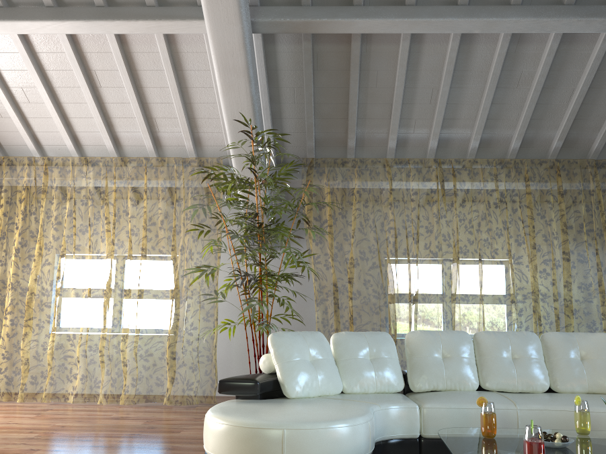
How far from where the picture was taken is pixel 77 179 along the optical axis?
47.5ft

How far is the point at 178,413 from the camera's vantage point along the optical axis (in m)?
5.50

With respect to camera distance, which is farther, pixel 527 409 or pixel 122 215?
pixel 122 215

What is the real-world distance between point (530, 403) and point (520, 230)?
834cm

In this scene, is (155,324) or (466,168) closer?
(466,168)

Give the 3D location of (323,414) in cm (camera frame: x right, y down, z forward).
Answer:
(10, 96, 304)

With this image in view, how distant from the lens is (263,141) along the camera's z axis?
17.2 feet

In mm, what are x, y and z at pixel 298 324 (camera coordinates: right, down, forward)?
(-46, 1133, 6903)

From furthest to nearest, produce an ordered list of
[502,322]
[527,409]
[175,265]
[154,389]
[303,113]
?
1. [175,265]
2. [154,389]
3. [502,322]
4. [303,113]
5. [527,409]

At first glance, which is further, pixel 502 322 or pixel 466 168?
pixel 466 168

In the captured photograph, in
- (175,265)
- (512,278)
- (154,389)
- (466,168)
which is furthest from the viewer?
(175,265)

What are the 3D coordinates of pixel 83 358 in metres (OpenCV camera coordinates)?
(-5.03, 3.01, 13.71)

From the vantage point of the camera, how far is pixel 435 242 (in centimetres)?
1175

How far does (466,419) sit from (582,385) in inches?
39.4

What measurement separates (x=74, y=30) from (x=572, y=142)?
490 centimetres

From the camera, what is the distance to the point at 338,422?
2.89 m

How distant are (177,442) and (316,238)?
344 inches

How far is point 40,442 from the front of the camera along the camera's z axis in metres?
4.14

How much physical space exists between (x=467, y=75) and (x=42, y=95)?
407cm

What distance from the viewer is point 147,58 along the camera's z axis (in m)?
5.49

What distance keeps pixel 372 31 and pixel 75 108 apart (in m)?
3.11

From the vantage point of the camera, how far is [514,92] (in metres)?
5.66

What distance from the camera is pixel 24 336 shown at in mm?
21043
